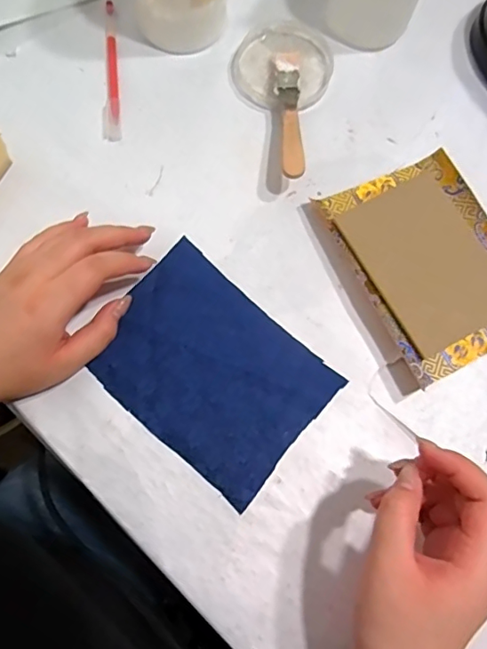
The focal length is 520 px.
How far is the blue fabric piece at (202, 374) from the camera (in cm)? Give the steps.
Endpoints: (130, 291), (297, 438)
Actual size ≈ 17.1 cm
Size in pixels = sqrt((297 - 130)^2 + (438 - 291)^2) = 222 px
Distance from the camera = focal length * actual size / size in pixels = 520 * 17.1 / 222 = 40.1 cm
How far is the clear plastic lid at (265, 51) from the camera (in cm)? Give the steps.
Endpoints: (230, 66), (333, 66)
Actual size ≈ 9.2 cm
Size in pixels = 333 - 230 = 103 px
Distance from the camera = focal length * actual size / size in pixels = 520 * 9.2 / 103 = 46.4 cm
